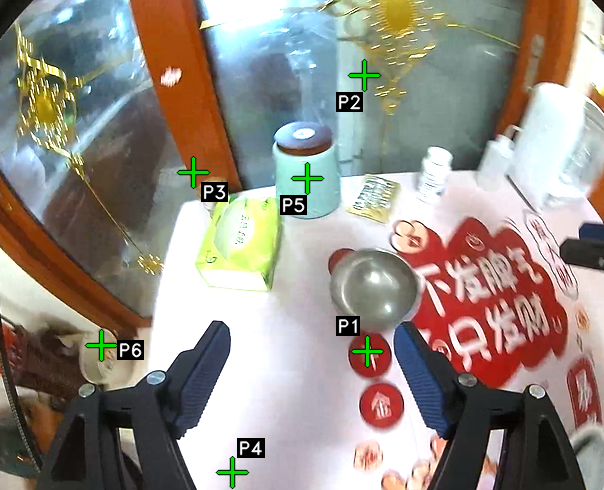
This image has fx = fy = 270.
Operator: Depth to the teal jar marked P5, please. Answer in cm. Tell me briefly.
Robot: Depth: 38.8cm.
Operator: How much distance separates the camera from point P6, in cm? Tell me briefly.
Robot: It's roughly 94.6cm from the lens.
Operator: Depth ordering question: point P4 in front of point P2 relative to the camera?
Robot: yes
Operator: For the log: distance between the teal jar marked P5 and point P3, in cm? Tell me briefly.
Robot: Roughly 23.4cm in a straight line.
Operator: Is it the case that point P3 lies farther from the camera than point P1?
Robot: yes
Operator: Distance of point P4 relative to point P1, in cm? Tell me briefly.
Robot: I'd say 24.5cm.
